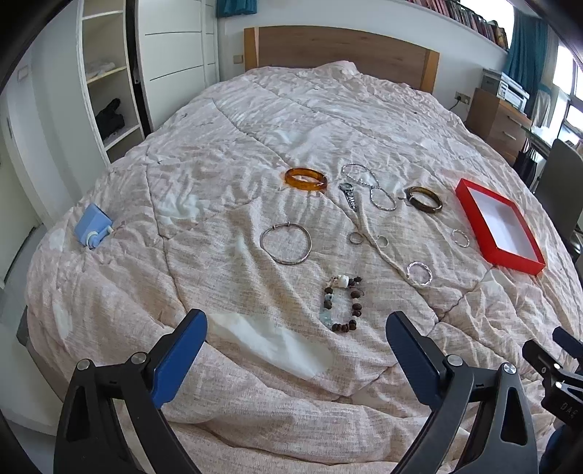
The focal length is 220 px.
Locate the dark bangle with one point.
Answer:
[425, 199]

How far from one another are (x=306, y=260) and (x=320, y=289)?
46 mm

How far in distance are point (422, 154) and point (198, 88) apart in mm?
1566

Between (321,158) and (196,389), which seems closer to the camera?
(196,389)

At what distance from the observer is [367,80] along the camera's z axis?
108.8cm

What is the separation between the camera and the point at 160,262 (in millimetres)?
276

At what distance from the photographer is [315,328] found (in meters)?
0.224

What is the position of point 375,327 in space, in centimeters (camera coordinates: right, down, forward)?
(9.2, 9.2, 23.7)

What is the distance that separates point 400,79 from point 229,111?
1.495m

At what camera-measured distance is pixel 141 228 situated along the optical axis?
1.034 ft

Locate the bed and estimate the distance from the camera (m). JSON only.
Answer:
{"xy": [226, 153], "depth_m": 0.458}

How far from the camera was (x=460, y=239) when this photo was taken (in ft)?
1.018

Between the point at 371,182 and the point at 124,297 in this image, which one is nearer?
the point at 124,297

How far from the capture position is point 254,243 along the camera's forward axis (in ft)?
0.966

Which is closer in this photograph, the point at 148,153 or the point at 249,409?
the point at 249,409

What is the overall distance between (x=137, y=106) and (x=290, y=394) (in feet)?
4.617

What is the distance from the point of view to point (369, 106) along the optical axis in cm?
81.1

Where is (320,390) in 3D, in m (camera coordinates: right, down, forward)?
(0.024, 0.139, 0.186)

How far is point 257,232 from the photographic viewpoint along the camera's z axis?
0.310 m
